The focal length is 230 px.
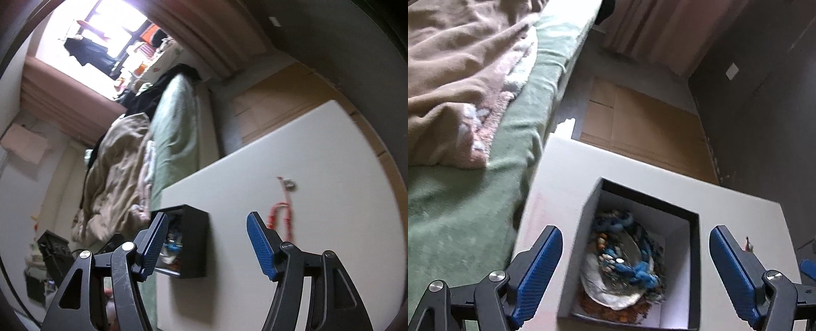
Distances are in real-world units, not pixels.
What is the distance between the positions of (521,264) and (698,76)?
1.682m

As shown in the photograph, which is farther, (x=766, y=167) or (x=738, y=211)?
(x=766, y=167)

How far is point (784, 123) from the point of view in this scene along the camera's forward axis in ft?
2.416

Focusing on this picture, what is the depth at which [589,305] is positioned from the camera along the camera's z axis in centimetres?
16.3

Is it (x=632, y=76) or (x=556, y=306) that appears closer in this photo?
(x=556, y=306)

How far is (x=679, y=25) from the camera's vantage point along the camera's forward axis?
1263mm

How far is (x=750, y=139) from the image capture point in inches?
35.95

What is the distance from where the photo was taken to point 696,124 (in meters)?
1.319

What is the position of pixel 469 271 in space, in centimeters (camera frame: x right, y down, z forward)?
(-12.7, 9.1, 16.1)

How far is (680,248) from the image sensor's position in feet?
0.698

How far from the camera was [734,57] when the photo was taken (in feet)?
3.693

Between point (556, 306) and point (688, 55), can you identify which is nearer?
point (556, 306)

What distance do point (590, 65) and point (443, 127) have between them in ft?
3.990

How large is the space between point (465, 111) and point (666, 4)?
1408mm

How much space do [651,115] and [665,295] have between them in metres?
1.076

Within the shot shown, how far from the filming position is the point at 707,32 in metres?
1.254

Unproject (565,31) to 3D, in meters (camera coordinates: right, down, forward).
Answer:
(-0.121, -0.325, 0.500)

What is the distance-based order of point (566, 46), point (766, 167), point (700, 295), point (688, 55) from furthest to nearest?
point (688, 55) > point (766, 167) > point (566, 46) > point (700, 295)

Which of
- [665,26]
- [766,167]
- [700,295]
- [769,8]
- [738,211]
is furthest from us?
[665,26]

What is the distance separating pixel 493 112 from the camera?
0.260 m

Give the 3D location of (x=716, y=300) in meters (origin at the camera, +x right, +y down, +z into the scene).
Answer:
(0.118, 0.160, 0.220)

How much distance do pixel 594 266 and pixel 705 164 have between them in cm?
105.6

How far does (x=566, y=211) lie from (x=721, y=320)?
21.6 centimetres
